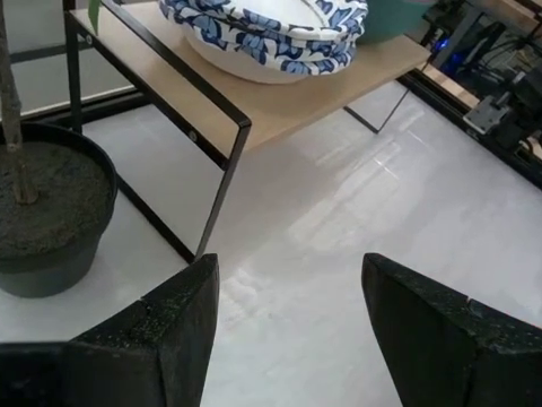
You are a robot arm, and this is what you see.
Seen from the camera, of the spot at column 189, row 131 and the spot at column 260, row 162 the further one is the spot at column 260, row 162.
The camera is separated from the spot at column 190, row 159 by 42.9 centimeters.
Between the spot at column 339, row 115 and the spot at column 136, row 48, the object deeper in the scene is the spot at column 339, row 115.
The image puts the spot at column 171, row 374 at a depth of 6.5 centimeters.
The spot at column 156, row 165 is at a depth of 40.6 centimeters.
